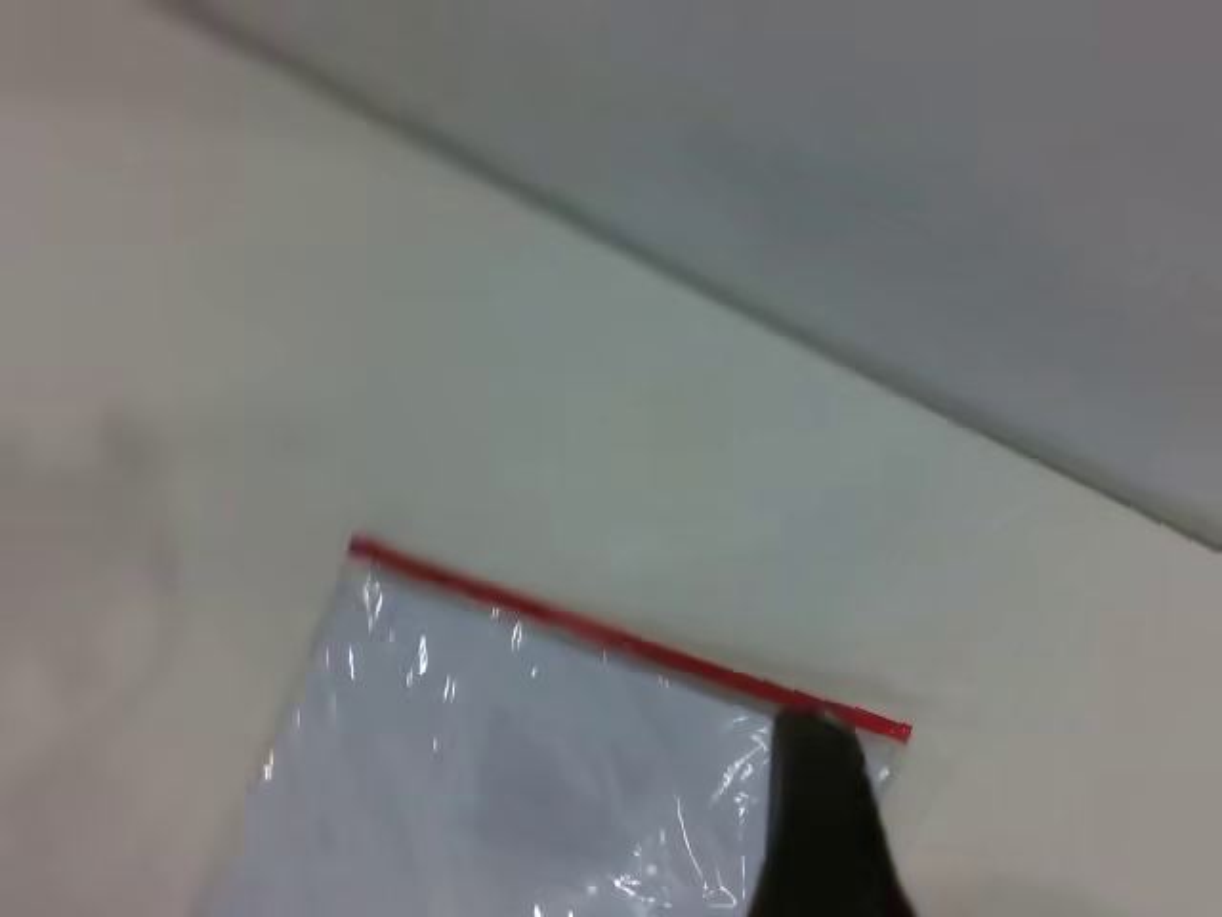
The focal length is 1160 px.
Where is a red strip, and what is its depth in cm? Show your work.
Pixel: (363, 545)
Edge pixels: (349, 544), (907, 737)
Size in the image = sqrt((907 - 349)^2 + (737 - 544)^2) = 590 px
True size ≈ 32.1 cm
Depth = focal length * true size / size in the image = 1160 * 32.1 / 590 = 63.1 cm
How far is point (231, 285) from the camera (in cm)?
73.2
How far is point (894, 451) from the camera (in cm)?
64.0
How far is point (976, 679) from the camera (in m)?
0.59
